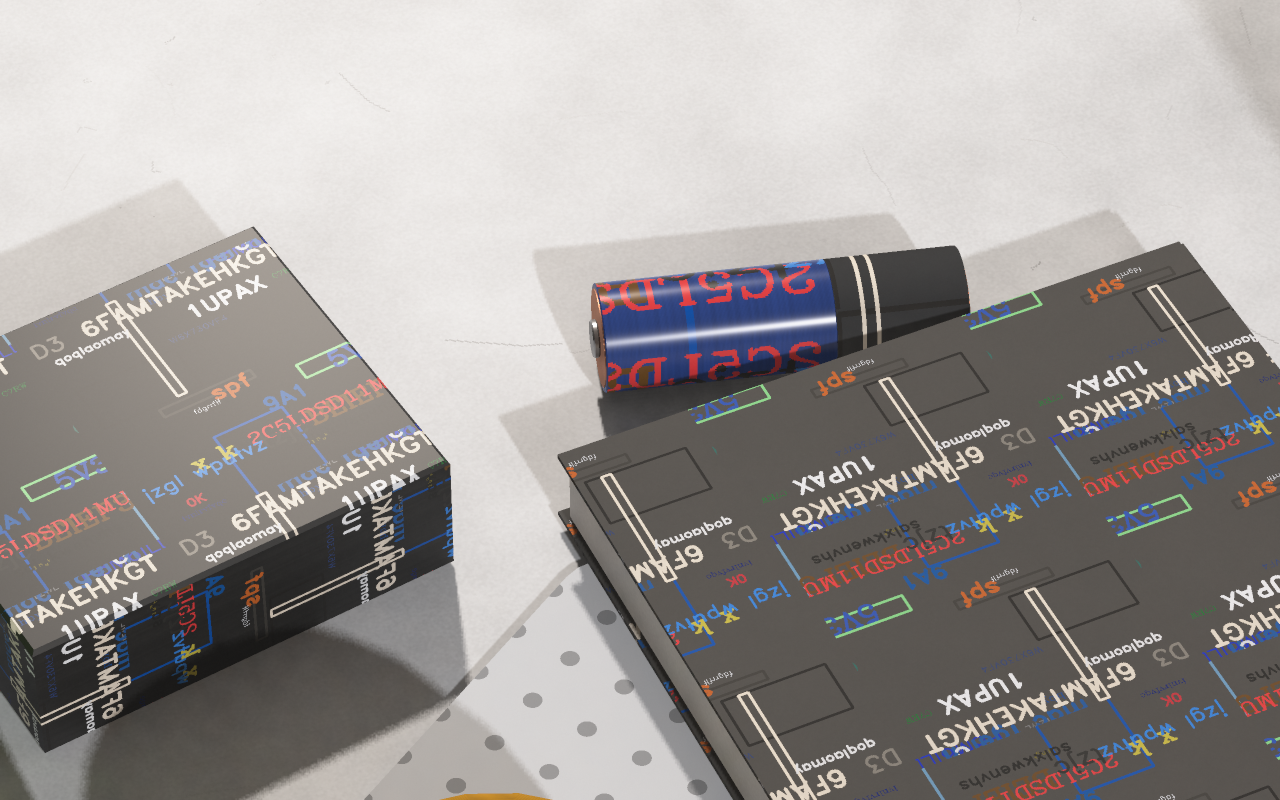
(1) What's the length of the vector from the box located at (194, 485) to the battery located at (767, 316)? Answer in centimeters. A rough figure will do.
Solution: 12 cm
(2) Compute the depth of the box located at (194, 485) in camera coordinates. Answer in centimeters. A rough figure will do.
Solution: 89 cm
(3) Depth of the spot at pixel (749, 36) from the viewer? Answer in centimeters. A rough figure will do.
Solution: 101 cm
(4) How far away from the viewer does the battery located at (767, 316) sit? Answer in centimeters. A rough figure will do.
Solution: 93 cm
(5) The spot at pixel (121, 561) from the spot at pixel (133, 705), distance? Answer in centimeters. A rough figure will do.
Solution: 3 cm
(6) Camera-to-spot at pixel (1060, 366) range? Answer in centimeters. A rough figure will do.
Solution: 92 cm
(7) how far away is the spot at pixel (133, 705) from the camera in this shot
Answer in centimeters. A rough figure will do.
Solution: 89 cm
